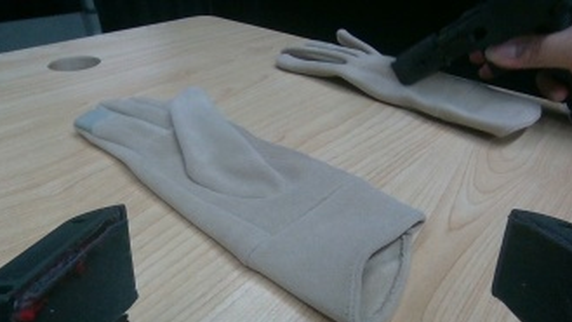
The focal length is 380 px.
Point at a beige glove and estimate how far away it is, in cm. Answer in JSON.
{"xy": [452, 100], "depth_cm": 30.1}
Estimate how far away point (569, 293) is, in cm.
7.2
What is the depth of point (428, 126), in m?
0.29
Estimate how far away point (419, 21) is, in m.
0.45
